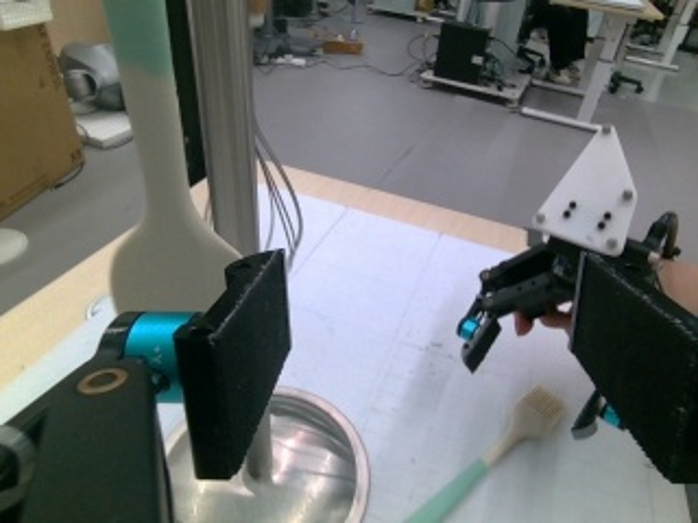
The depth of pixel column 642, row 188 is 2.18 m.
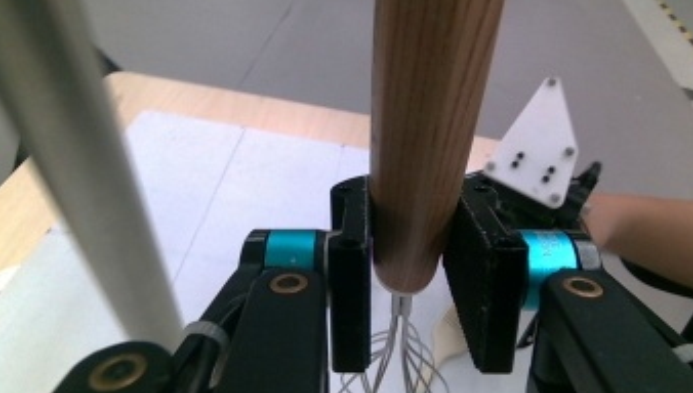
The depth of the whisk @ column 435, row 103 is 0.08 m.
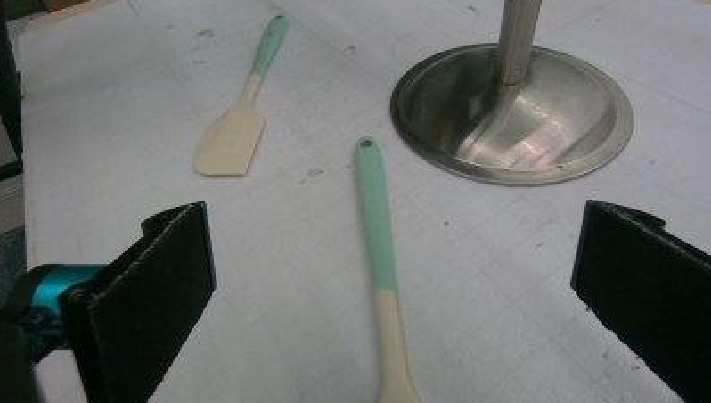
The depth of the teal-handled utensil @ column 378, row 229 is 0.20 m.
